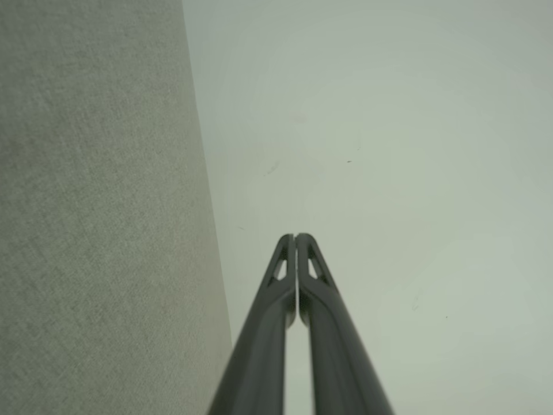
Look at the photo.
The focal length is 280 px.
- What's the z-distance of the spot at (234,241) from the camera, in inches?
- Around 28.2 inches.
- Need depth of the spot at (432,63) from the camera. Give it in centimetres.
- It's 45.0 centimetres away.
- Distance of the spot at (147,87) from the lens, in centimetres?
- About 21.1 centimetres.
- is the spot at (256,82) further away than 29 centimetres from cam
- Yes.
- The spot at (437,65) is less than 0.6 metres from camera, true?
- Yes.
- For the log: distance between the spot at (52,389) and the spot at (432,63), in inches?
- 23.2 inches
